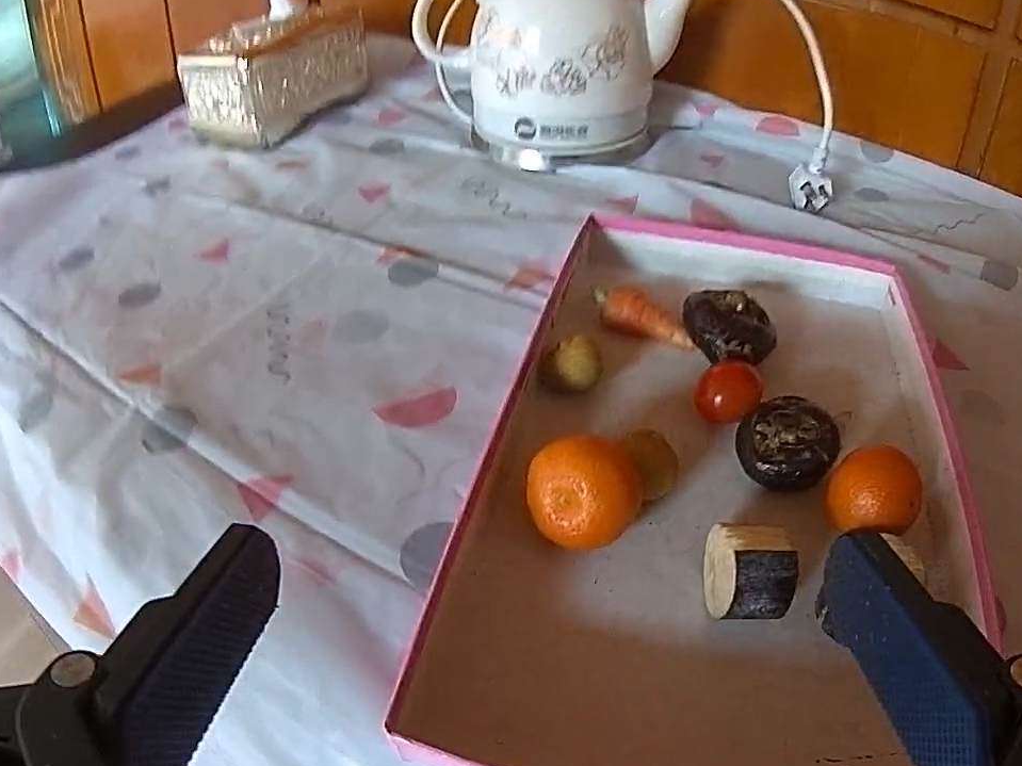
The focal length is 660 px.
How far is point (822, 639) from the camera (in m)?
0.199
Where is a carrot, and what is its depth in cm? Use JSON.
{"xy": [623, 309], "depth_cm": 32.1}
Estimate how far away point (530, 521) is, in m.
0.239
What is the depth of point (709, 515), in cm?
24.3
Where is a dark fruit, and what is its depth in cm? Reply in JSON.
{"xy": [783, 443], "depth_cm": 24.4}
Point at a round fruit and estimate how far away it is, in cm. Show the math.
Position in the image: (583, 482)
Opposite edges: (526, 492), (643, 492)
Size in pixels = 643 - 526 = 117 px
Physical size: about 4.0 cm
Distance from the camera = focal length * physical size / size in pixels = 660 * 4.0 / 117 = 22.6 cm
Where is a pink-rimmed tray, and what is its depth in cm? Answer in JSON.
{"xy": [583, 679], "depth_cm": 19.1}
